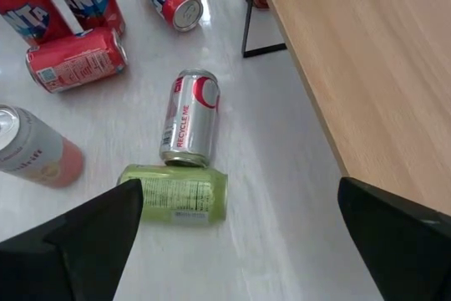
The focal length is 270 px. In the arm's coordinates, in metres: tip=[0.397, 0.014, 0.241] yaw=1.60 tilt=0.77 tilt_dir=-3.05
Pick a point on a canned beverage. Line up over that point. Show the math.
Canned beverage: at (12, 143)
Where the gripper would land: (234, 243)
Error right in the picture ≈ -0.208 m
Error up in the picture ≈ 0.077 m
Picture right, in the arm's axes = (cos(yaw), sin(yaw)) = (cos(1.60), sin(1.60)) = (-0.029, 1.000)
Picture up, in the arm's axes = (-sin(yaw), cos(yaw)) = (-1.000, -0.029)
Move = error right * picture right + error up * picture up = -0.208 * (-0.029, 1.000) + 0.077 * (-1.000, -0.029) = (-0.071, -0.210) m
Target = tip + move = (0.397, 0.014) + (-0.071, -0.210) = (0.326, -0.196) m
Length of the move = sqrt((-0.071)^2 + (-0.210)^2) = 0.222 m
Already lined up (within 0.02 m)? 0.222 >= 0.02, so no
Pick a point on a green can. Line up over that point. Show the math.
Green can: at (184, 191)
Where the gripper would land: (234, 243)
Error right in the picture ≈ -0.054 m
Error up in the picture ≈ 0.048 m
Picture right, in the arm's axes = (cos(yaw), sin(yaw)) = (cos(1.60), sin(1.60)) = (-0.029, 1.000)
Picture up, in the arm's axes = (-sin(yaw), cos(yaw)) = (-1.000, -0.029)
Move = error right * picture right + error up * picture up = -0.054 * (-0.029, 1.000) + 0.048 * (-1.000, -0.029) = (-0.046, -0.055) m
Target = tip + move = (0.397, 0.014) + (-0.046, -0.055) = (0.351, -0.041) m
Length of the move = sqrt((-0.046)^2 + (-0.055)^2) = 0.072 m
Already lined up (within 0.02 m)? 0.072 >= 0.02, so no
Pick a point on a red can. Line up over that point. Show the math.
Red can: at (79, 58)
Where the gripper would land: (234, 243)
Error right in the picture ≈ -0.201 m
Error up in the picture ≈ 0.224 m
Picture right, in the arm's axes = (cos(yaw), sin(yaw)) = (cos(1.60), sin(1.60)) = (-0.029, 1.000)
Picture up, in the arm's axes = (-sin(yaw), cos(yaw)) = (-1.000, -0.029)
Move = error right * picture right + error up * picture up = -0.201 * (-0.029, 1.000) + 0.224 * (-1.000, -0.029) = (-0.218, -0.207) m
Target = tip + move = (0.397, 0.014) + (-0.218, -0.207) = (0.179, -0.193) m
Length of the move = sqrt((-0.218)^2 + (-0.207)^2) = 0.301 m
Already lined up (within 0.02 m)? 0.301 >= 0.02, so no
